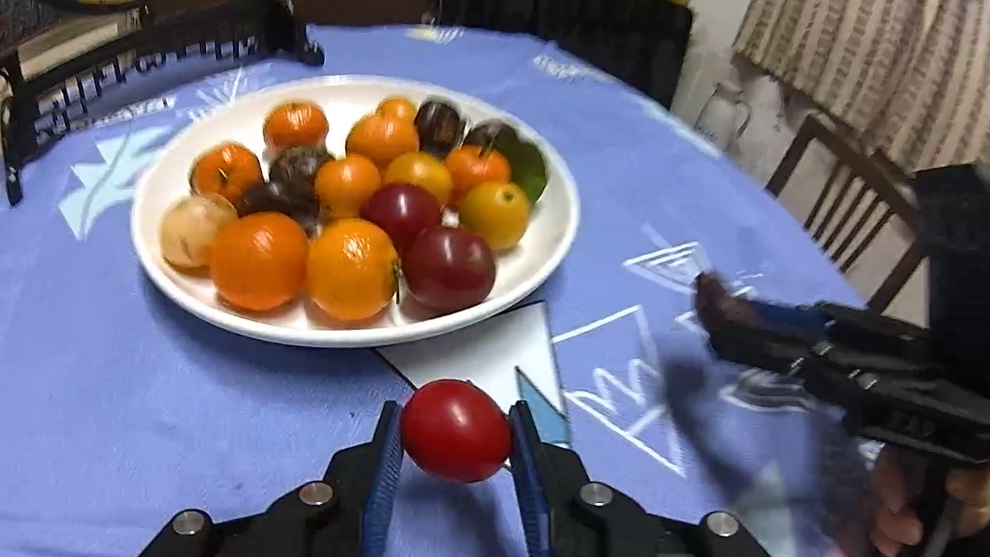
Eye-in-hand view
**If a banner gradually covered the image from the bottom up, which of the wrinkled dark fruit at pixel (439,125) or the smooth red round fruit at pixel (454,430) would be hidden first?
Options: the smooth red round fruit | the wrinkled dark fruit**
the smooth red round fruit

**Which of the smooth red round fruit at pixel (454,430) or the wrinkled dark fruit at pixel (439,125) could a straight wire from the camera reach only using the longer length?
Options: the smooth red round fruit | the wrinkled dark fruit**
the wrinkled dark fruit

